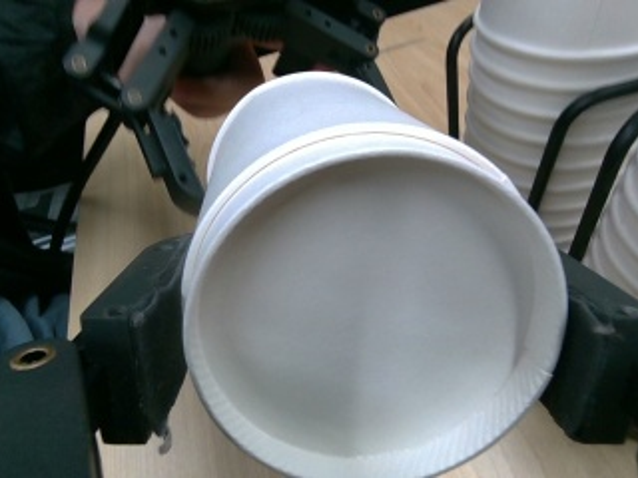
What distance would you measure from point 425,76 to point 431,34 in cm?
9.4

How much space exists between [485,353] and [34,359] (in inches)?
2.90

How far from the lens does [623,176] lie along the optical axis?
6.75 inches

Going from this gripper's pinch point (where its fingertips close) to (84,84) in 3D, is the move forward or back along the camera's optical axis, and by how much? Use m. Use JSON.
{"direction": "forward", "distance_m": 0.055}

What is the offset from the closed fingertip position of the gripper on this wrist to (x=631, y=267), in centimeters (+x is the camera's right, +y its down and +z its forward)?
(11.2, 0.5, 5.4)

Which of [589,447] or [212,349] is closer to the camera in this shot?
[212,349]

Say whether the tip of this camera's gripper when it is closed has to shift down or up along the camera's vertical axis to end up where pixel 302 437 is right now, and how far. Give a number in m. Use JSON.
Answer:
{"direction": "down", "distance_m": 0.029}

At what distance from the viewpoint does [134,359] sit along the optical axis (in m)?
0.067

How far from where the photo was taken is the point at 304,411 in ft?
0.251

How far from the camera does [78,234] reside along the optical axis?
0.361m

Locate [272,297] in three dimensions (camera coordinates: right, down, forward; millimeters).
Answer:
(-8, 10, 70)

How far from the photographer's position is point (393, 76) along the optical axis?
451 mm

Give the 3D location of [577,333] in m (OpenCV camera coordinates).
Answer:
(0.043, 0.016, 0.073)

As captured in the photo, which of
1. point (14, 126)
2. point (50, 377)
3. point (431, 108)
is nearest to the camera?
point (50, 377)

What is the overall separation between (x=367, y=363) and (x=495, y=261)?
0.027 meters

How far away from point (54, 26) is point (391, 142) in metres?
0.279

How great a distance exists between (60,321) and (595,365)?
338 millimetres

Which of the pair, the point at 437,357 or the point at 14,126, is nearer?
the point at 437,357

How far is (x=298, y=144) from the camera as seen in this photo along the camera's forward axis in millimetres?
64

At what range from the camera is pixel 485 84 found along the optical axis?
20.9 centimetres

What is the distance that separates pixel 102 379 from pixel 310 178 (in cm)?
4.5

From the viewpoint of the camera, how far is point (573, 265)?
8.6 cm

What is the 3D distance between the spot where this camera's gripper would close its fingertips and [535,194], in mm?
151

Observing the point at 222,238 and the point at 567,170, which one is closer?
the point at 222,238

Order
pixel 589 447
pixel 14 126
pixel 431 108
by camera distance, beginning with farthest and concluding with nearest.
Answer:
pixel 431 108, pixel 14 126, pixel 589 447

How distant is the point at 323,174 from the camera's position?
0.064 metres

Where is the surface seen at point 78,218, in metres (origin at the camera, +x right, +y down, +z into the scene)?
(-0.212, -0.018, 0.376)
